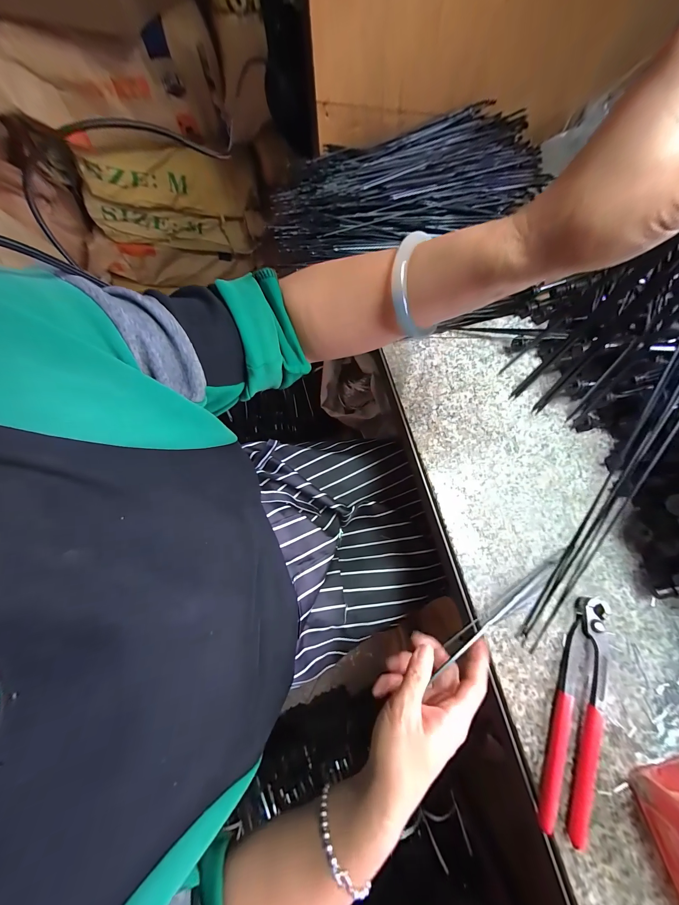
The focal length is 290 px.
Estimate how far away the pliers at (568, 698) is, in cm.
27.5
